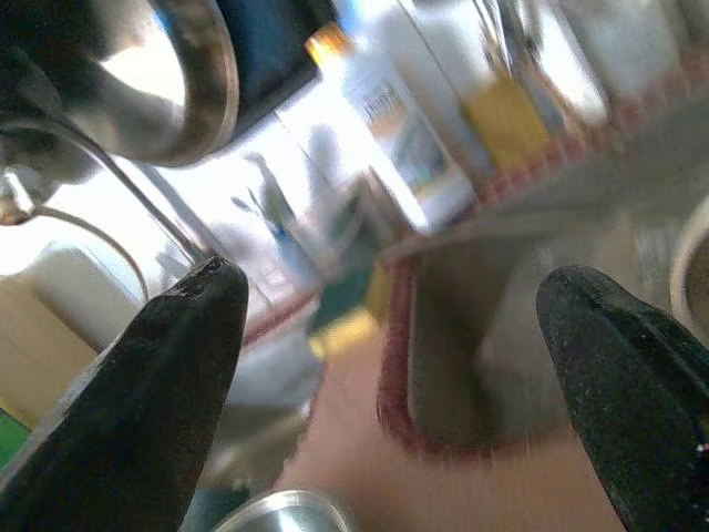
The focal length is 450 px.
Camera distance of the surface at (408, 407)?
28.2 centimeters
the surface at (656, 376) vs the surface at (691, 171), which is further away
the surface at (691, 171)
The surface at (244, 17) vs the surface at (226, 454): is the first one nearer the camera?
yes
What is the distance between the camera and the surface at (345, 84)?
42.2 centimeters
